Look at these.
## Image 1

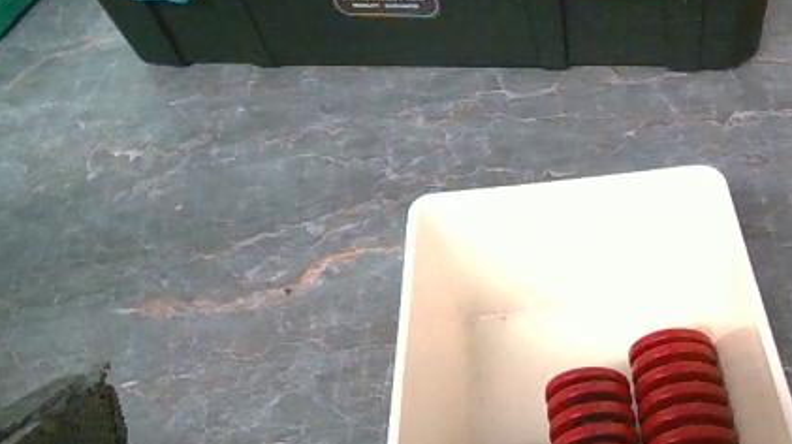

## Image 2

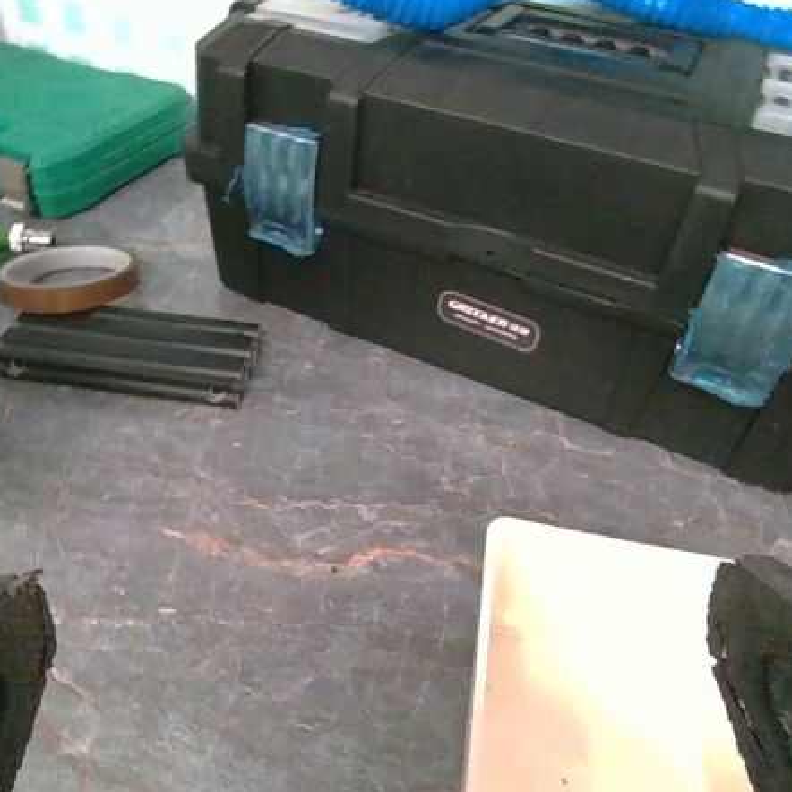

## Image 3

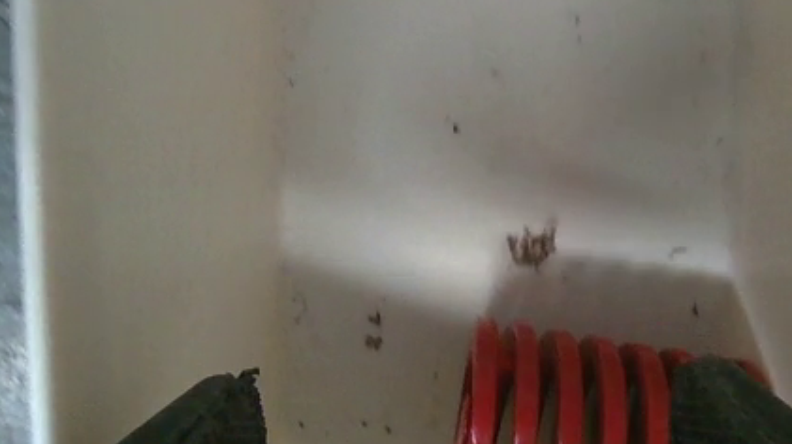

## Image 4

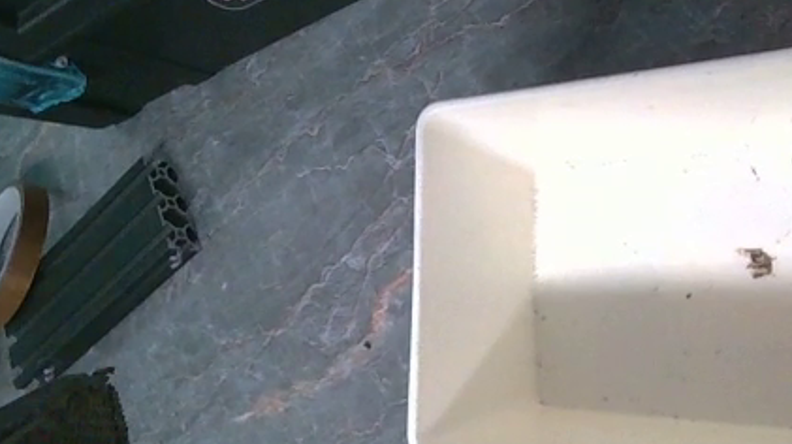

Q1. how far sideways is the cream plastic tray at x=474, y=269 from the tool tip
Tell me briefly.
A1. 0.8 cm right, roughly.

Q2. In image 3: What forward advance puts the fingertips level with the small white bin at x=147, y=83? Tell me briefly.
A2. Estimated 2.7 cm.

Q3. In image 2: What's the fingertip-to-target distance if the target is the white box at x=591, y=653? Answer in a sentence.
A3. I'd put it at 24.9 cm.

